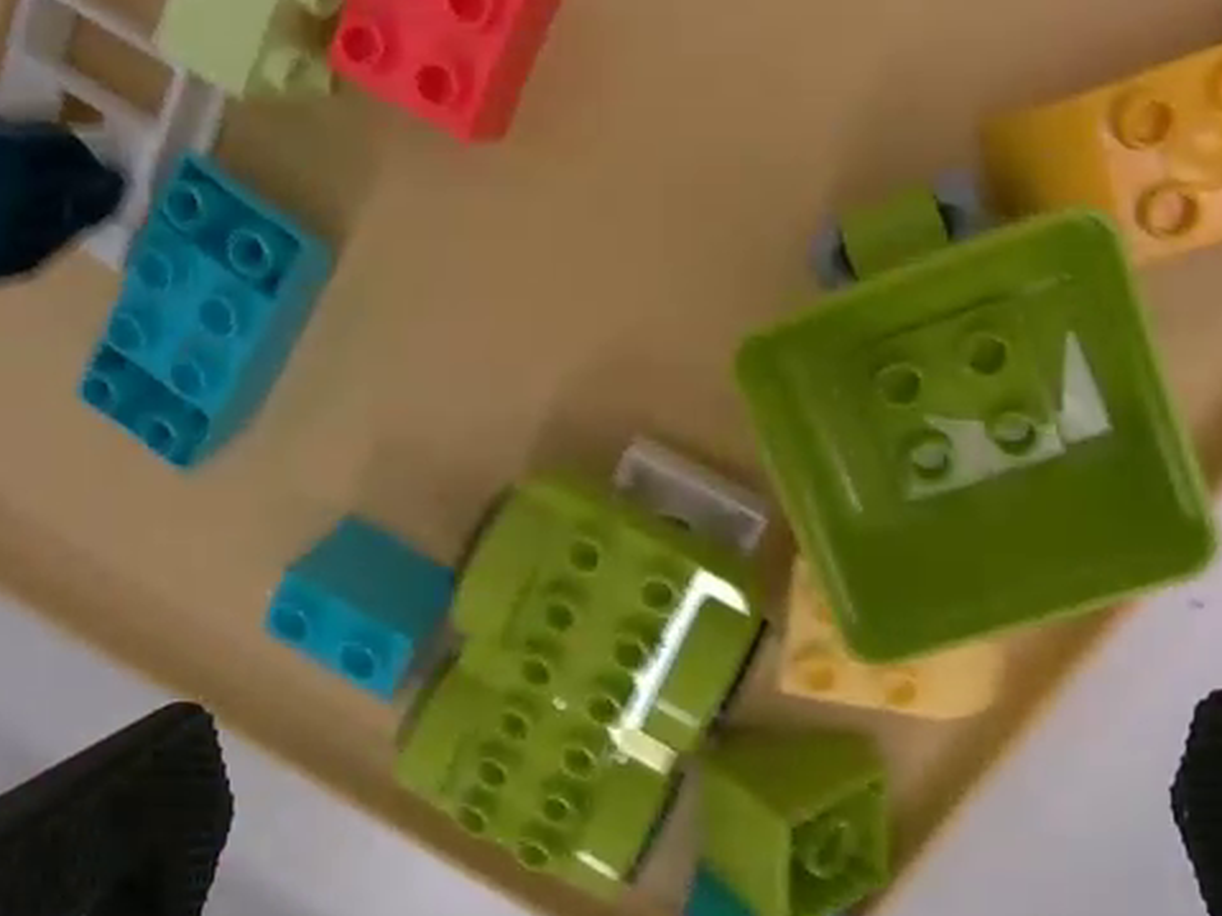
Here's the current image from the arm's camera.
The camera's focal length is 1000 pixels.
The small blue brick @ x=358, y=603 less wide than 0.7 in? no
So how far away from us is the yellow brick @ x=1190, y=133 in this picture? approximately 6.7 in
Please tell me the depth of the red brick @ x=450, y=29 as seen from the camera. approximately 7.3 in
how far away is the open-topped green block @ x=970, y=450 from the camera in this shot approximately 7.2 in
